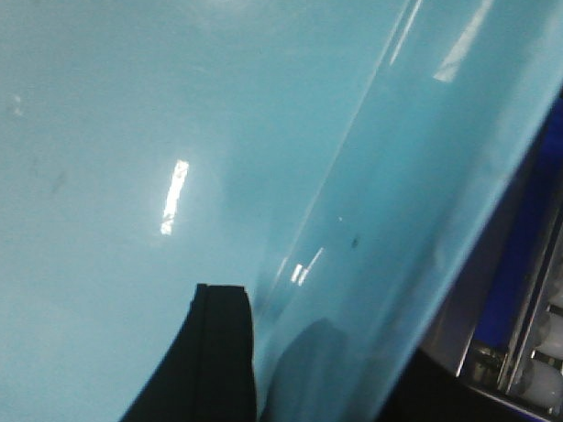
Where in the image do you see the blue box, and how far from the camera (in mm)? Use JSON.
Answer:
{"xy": [128, 171], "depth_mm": 159}

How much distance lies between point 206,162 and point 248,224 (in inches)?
1.06

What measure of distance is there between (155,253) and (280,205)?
1.90 inches

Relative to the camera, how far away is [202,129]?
0.156 meters

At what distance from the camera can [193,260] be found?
0.545ft

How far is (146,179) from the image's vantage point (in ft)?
0.523

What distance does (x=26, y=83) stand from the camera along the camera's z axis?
5.97 inches

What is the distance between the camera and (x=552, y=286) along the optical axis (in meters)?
0.281

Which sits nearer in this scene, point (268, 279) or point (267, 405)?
point (267, 405)

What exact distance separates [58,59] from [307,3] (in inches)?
3.31

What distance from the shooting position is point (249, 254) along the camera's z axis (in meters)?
0.166

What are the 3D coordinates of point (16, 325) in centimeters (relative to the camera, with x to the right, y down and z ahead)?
(-9.7, 4.2, 17.0)

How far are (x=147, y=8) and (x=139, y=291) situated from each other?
0.323ft

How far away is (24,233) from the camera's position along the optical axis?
6.40 inches

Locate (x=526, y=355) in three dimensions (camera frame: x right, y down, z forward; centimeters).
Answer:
(14.2, 8.4, 26.7)

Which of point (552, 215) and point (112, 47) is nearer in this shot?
point (112, 47)

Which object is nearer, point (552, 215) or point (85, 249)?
point (85, 249)

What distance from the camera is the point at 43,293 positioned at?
16.8 centimetres
